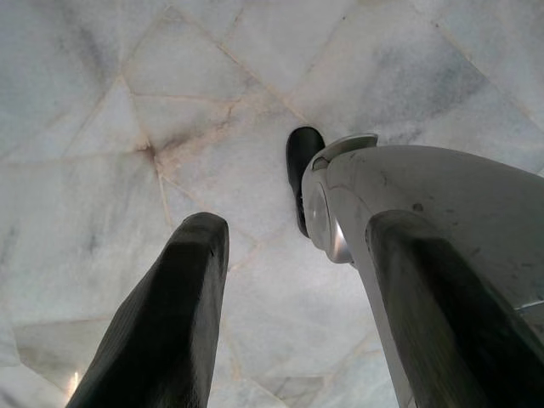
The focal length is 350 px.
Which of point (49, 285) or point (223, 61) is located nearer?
point (223, 61)

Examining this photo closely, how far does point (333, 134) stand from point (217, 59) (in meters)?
0.236

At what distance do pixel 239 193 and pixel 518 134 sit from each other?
501mm

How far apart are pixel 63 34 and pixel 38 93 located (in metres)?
0.113

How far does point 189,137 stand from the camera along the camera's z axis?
611 mm

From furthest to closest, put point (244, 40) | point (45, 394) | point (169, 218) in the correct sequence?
point (45, 394), point (169, 218), point (244, 40)

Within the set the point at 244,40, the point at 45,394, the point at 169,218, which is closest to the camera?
the point at 244,40

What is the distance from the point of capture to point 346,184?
21.7cm

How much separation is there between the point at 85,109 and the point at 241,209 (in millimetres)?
329

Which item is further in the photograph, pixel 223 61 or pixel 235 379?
pixel 235 379

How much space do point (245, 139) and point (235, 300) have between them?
30.6 cm

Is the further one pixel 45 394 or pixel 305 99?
pixel 45 394

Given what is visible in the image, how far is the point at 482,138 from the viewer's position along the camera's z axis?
0.600 metres

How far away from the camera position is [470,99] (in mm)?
588

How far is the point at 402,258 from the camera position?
0.248 ft

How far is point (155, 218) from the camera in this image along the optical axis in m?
0.644

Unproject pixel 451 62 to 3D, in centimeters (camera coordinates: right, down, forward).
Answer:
(29.8, -24.0, 57.7)

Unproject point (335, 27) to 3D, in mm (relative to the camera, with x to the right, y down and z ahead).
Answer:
(100, -294, 568)

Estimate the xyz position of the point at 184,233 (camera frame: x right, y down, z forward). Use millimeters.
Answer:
(-22, 7, 82)

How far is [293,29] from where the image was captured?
1.870 feet

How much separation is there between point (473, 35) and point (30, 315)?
978 mm

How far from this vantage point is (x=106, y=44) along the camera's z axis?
58.6 cm

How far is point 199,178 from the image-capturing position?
0.625 m
